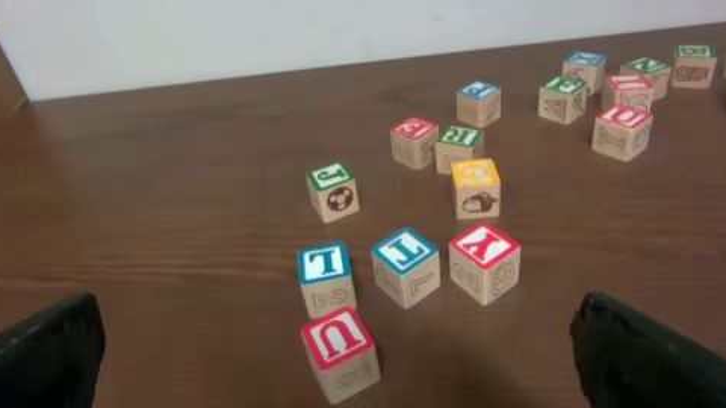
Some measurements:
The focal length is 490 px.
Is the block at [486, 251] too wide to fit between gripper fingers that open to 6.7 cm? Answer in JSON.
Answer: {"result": false}
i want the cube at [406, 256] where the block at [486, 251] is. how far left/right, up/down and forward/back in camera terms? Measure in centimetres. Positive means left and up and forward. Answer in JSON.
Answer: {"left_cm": -4, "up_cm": 0, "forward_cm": -1}
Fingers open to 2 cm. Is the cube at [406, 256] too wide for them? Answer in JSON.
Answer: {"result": true}
